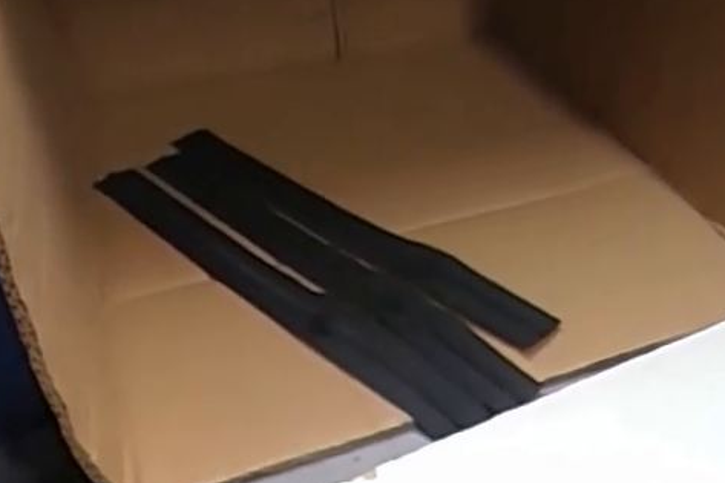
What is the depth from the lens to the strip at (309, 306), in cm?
54.3
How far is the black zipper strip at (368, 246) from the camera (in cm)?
59.2
